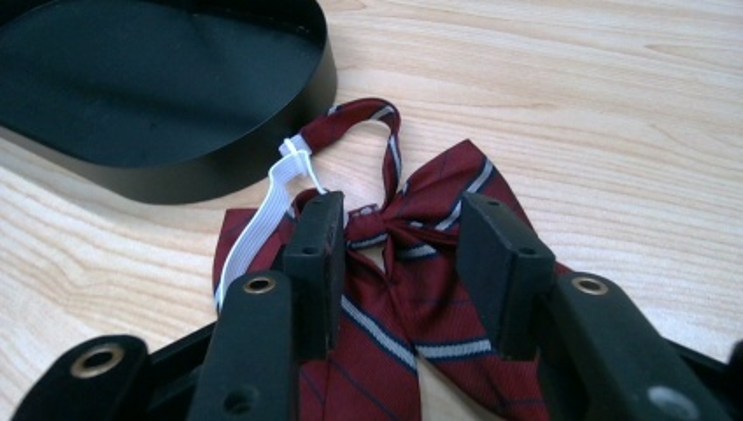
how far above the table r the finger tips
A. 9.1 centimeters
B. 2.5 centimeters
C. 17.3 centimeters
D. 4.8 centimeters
D. 4.8 centimeters

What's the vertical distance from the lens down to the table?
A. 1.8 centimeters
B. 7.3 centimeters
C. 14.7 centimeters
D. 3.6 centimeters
C. 14.7 centimeters

